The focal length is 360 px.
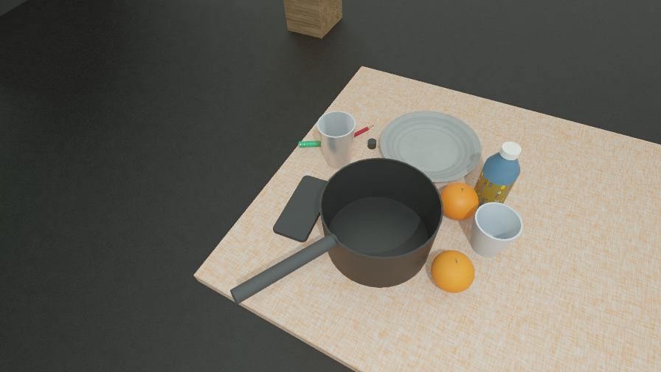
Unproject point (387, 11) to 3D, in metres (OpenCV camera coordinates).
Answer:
(0.396, -1.208, 2.524)

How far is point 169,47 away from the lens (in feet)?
7.858

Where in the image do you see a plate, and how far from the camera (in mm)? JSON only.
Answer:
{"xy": [432, 144], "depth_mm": 821}

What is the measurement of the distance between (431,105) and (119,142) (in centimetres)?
164.0

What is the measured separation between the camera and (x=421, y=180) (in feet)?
2.101

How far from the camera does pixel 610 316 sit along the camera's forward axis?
577mm

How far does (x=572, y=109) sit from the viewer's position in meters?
1.823

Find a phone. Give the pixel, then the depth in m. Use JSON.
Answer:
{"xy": [301, 210], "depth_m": 0.725}

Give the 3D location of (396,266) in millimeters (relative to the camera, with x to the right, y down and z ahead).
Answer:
(102, 124, 562)

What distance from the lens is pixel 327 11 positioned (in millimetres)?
2301

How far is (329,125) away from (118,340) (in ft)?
3.577

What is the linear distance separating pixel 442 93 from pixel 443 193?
36.4 centimetres

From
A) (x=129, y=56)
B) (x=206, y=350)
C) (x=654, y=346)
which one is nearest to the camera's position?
(x=654, y=346)

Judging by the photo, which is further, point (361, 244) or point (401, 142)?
point (401, 142)

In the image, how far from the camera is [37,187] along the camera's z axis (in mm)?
1703

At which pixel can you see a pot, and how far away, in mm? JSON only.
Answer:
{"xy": [369, 225], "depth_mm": 700}

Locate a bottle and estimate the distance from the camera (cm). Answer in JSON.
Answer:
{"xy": [499, 175], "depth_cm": 62.0}

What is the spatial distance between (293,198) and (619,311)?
0.587 meters

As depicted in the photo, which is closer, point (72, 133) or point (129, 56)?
point (72, 133)

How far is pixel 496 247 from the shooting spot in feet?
1.990

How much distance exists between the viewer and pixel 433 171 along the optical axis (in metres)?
0.772
